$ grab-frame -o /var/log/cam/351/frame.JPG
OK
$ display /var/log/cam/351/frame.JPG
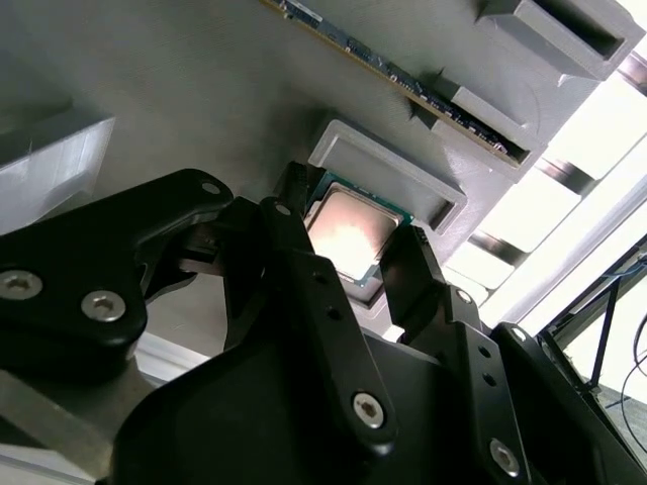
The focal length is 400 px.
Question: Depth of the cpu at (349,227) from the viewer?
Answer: I'd estimate 5.8 inches.

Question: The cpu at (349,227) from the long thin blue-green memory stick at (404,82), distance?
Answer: Best guess: 2.1 inches.

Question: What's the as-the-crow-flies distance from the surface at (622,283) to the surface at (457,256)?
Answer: 45.1 inches or so.

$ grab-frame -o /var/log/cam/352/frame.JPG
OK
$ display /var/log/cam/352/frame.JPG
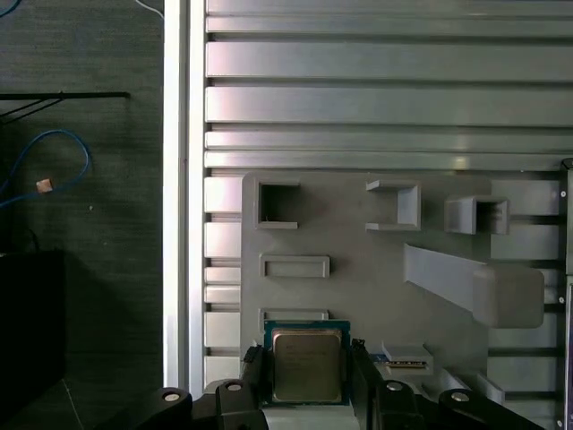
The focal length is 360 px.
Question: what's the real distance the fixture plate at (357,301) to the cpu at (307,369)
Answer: It comes to 6.6 inches.

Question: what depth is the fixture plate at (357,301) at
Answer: It's roughly 12.1 inches from the lens.

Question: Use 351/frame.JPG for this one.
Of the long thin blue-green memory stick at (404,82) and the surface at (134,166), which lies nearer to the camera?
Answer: The closer one is the long thin blue-green memory stick at (404,82).

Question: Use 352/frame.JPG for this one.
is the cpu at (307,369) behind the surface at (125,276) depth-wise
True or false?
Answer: false

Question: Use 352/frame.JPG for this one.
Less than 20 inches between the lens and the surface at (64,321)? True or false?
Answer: false

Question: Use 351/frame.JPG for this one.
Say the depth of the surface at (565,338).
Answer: Close to 44.4 inches.

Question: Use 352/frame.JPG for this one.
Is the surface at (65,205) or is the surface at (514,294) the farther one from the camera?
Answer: The surface at (65,205), by depth.

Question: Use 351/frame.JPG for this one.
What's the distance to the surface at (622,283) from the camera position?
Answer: Roughly 41.3 inches from the viewpoint.

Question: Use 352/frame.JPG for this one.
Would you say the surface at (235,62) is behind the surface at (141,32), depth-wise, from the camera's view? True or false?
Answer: false

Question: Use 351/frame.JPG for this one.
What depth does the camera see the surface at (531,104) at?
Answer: The depth is 5.5 inches.

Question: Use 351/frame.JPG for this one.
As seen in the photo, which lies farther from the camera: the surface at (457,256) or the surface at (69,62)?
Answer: The surface at (457,256) is more distant.

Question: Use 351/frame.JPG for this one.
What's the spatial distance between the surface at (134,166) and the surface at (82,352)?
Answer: approx 4.3 inches

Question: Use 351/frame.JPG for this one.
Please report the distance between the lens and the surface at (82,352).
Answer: The depth is 2.4 inches.

